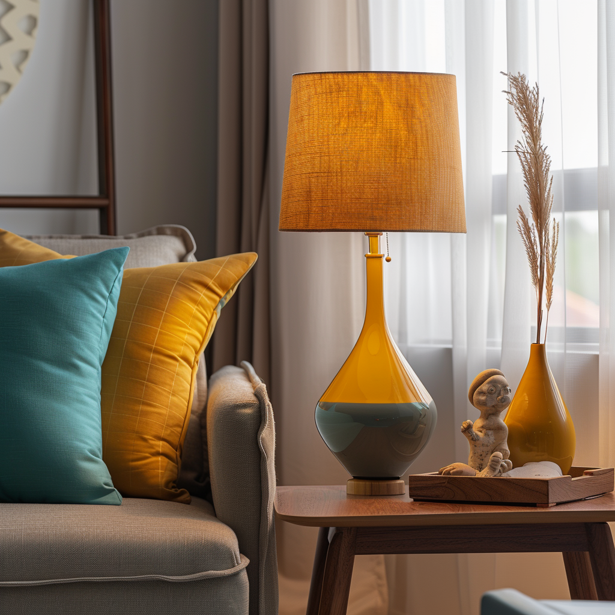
The table lamp at pixel (375,195) — how long is it?
[1] 0.87 m
[2] 0.62 m
-> 2
hmm, the ceramic figurine at pixel (486,428) or the wooden lamp base disc at pixel (376,487), which one is actually larger
[1] the ceramic figurine
[2] the wooden lamp base disc
-> 1
With the gripper opened to 0.43 m, will the table lamp at pixel (375,195) fit between the fingers?
[1] Yes
[2] No
-> 1
